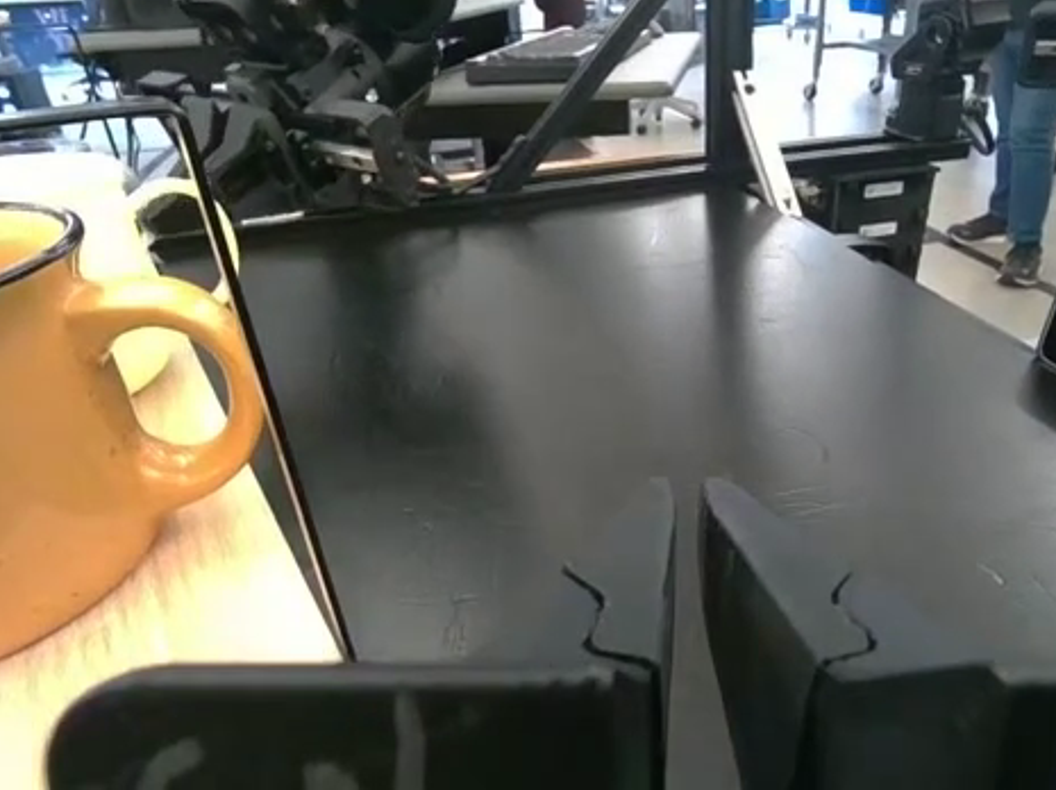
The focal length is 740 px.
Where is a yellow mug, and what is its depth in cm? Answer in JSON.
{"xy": [35, 486], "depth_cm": 18.5}
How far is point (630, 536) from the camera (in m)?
0.083
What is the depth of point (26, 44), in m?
3.678
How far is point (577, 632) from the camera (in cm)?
6.2
